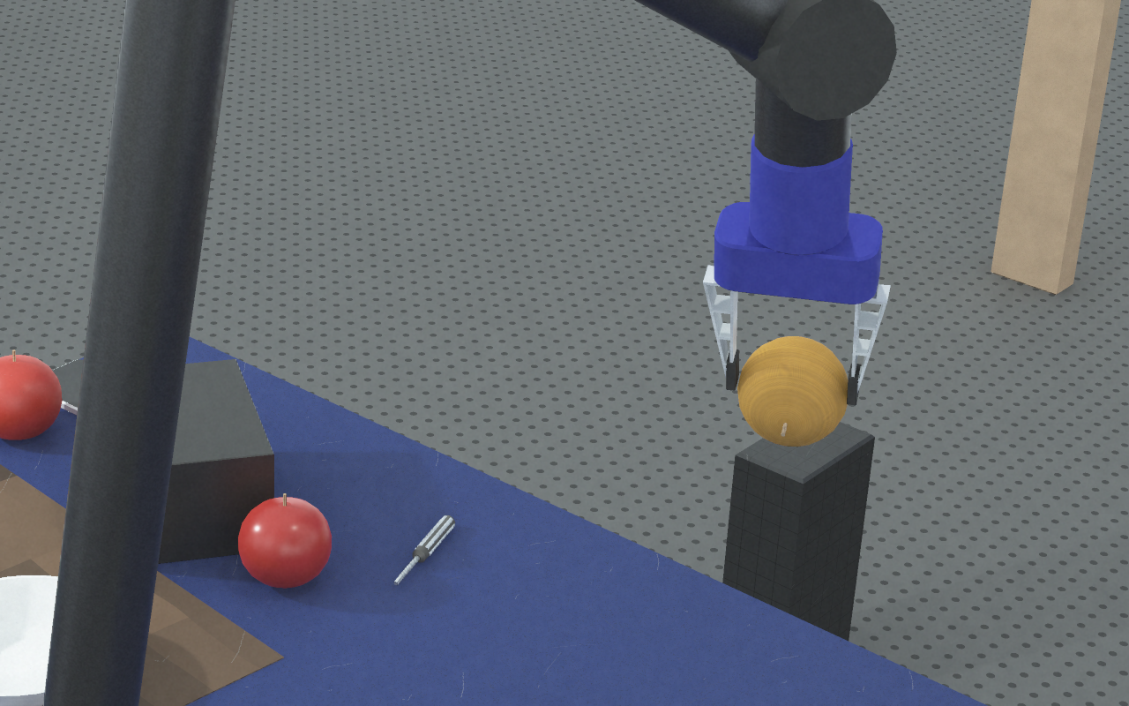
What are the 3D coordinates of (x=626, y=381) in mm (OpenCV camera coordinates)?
(103, 48, 3815)

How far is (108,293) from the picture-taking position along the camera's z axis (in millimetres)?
1232

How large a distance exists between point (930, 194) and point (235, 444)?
2.965 m

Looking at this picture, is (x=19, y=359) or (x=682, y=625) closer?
(x=682, y=625)

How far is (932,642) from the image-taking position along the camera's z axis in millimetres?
3169

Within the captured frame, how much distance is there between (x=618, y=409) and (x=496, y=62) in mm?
1633

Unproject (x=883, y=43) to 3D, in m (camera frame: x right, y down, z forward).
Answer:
(0.173, -0.168, 1.249)

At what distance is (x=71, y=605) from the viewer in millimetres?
1311

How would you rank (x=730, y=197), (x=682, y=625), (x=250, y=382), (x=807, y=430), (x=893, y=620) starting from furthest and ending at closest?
(x=730, y=197) > (x=893, y=620) > (x=250, y=382) > (x=682, y=625) > (x=807, y=430)

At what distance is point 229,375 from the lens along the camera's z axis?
6.371 feet

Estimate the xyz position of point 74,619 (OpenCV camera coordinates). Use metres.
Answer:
(-0.280, 0.152, 1.313)

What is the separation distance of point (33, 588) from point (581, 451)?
6.234ft

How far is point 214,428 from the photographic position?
6.100 feet

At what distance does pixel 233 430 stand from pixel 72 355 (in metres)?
2.014

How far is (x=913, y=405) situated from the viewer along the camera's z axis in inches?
149.30

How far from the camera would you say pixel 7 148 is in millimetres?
4567

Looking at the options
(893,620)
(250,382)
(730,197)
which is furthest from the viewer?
(730,197)

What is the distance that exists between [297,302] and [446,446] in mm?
566

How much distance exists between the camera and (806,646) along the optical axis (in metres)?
1.787

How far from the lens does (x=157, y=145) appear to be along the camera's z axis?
1193mm

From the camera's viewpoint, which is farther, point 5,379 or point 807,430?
point 5,379

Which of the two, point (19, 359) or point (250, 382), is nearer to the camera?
point (19, 359)

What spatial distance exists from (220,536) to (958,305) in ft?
8.238
